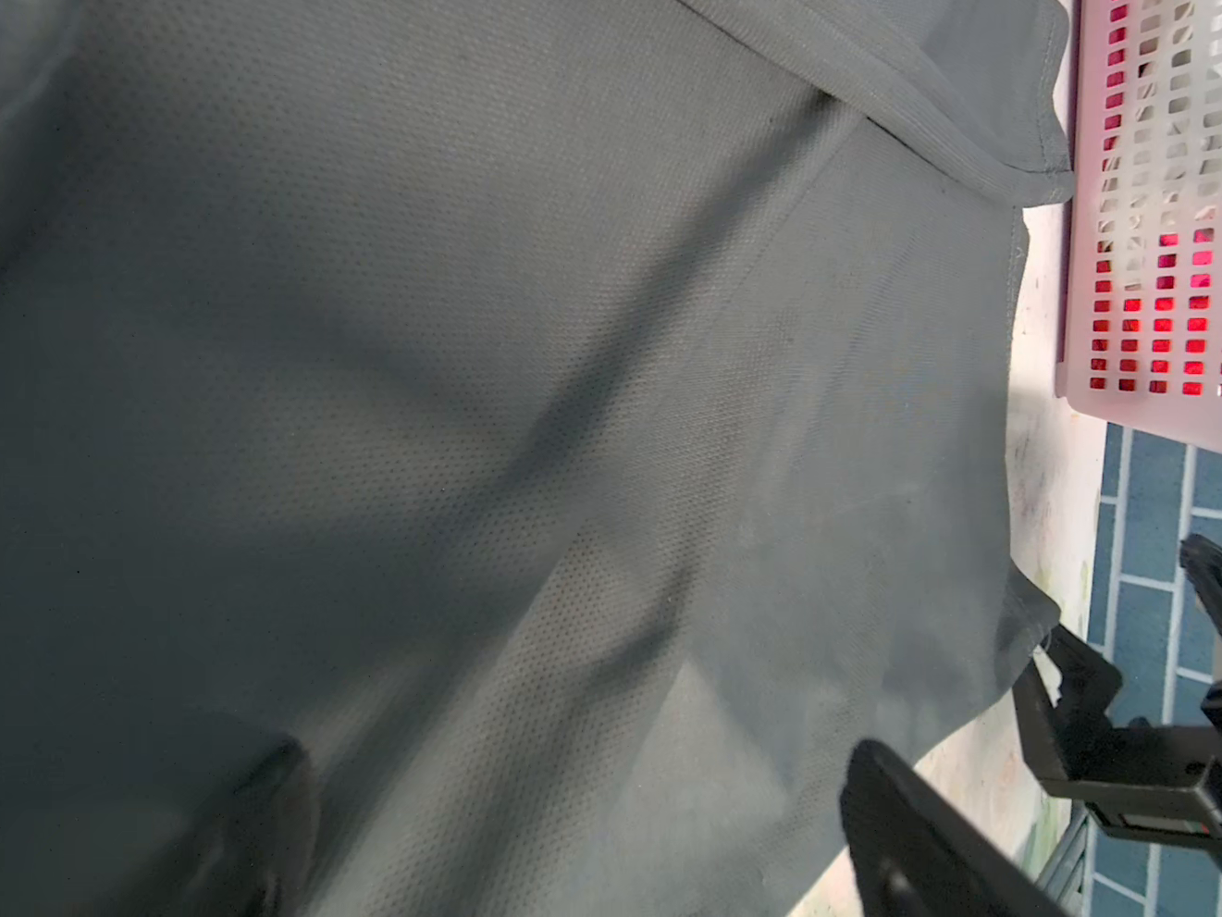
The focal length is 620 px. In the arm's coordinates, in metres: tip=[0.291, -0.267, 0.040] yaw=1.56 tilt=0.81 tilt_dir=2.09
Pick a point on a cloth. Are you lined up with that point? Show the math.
Cloth: at (365, 290)
Where the gripper would land if lowered vertically: (464, 695)
Gap right in the image ≈ -0.018 m
Gap up in the image ≈ 0.069 m
Image right, in the arm's axes = (cos(yaw), sin(yaw)) = (cos(1.56), sin(1.56)) = (0.011, 1.000)
Image up, in the arm's axes = (-sin(yaw), cos(yaw)) = (-1.000, 0.011)
Move = gap right × image right + gap up × image up = -0.018 × (0.011, 1.000) + 0.069 × (-1.000, 0.011) = (-0.069, -0.017) m
Target = tip + move = (0.291, -0.267) + (-0.069, -0.017) = (0.222, -0.284) m
Length of the move = √((-0.069)² + (-0.017)²) = 0.071 m
Lined up (within 0.02 m)? 0.071 ≥ 0.02, so no
